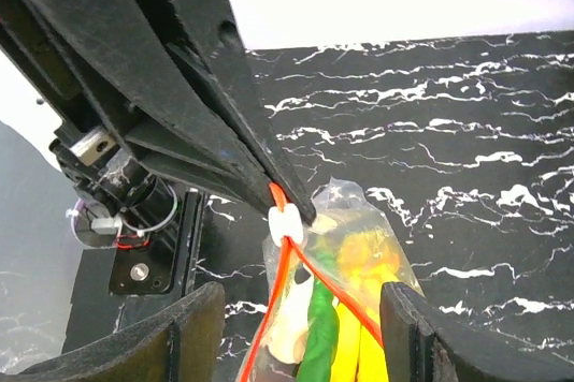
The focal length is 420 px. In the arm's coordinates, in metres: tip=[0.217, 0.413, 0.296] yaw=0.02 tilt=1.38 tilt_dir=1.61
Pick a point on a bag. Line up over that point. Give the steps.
Bag: pixel (335, 288)
Where the gripper would land: (323, 359)
Error right in the image ≈ 0.010 m
Error up in the image ≈ 0.009 m
Image right, in the arm's axes = (cos(yaw), sin(yaw)) = (cos(0.02), sin(0.02)) = (1.000, 0.020)
Image up, in the arm's axes = (-sin(yaw), cos(yaw)) = (-0.020, 1.000)
Move = error right · image right + error up · image up = 0.010 · (1.000, 0.020) + 0.009 · (-0.020, 1.000) = (0.010, 0.009) m
New position = tip + move = (0.217, 0.413) + (0.010, 0.009) = (0.227, 0.422) m
Length of the move = √(0.010² + 0.009²) = 0.013 m
Lined up before moving (within 0.02 m)? 0.013 < 0.02, so yes
